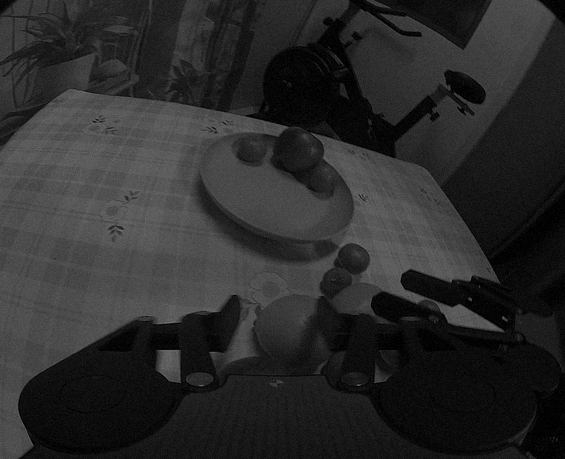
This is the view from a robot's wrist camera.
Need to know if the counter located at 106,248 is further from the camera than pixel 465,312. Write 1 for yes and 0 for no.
0
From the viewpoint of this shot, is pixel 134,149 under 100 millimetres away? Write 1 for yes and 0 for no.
0
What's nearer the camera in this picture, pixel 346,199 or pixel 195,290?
pixel 195,290
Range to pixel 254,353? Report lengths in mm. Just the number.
200
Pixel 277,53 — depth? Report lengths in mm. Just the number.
1318
